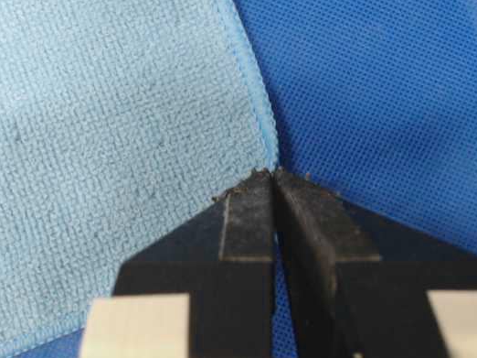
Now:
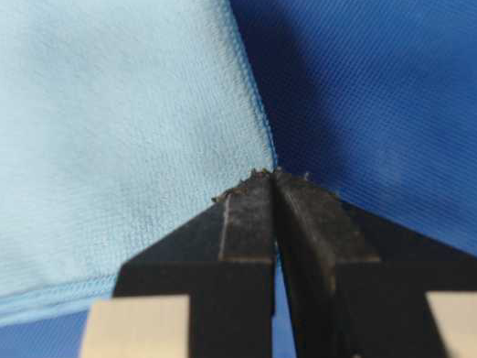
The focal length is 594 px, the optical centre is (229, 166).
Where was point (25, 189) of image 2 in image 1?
out of view
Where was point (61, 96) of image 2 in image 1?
out of view
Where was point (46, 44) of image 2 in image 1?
out of view
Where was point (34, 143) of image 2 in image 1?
out of view
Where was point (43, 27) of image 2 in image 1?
out of view
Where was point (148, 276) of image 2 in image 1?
on the gripper
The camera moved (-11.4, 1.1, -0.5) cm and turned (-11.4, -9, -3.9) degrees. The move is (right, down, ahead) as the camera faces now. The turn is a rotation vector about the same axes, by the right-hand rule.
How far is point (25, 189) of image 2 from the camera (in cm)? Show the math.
Same point in image 1: out of view, so can't triangulate
Depth ≈ 16.7 cm
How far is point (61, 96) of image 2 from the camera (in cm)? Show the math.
Same point in image 1: out of view, so can't triangulate
Depth ≈ 16.6 cm
